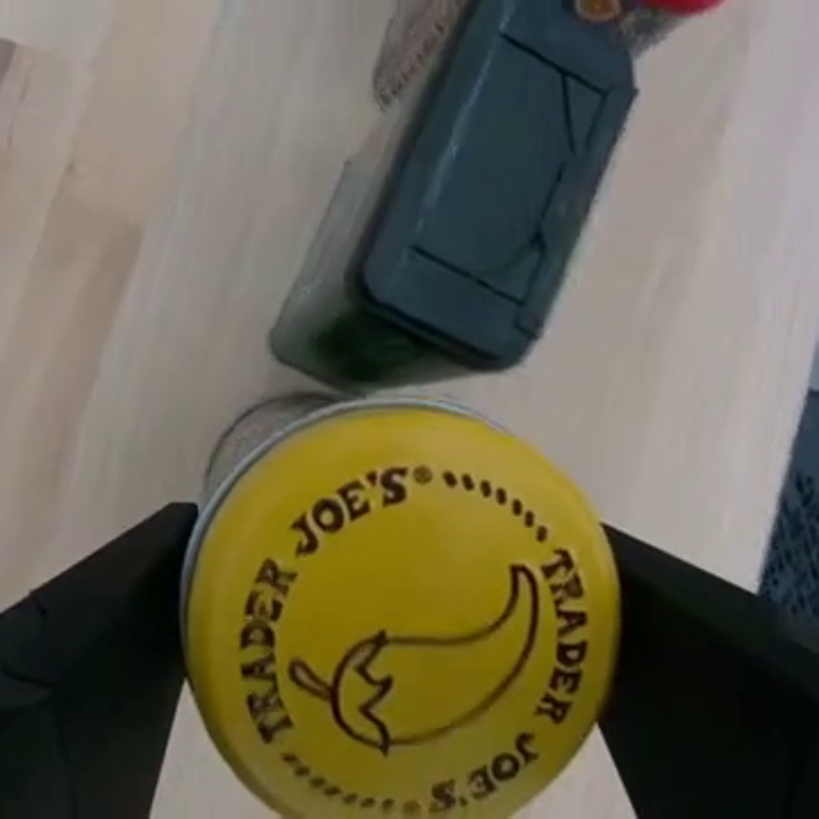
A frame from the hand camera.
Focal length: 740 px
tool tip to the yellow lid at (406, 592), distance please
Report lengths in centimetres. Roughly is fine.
3
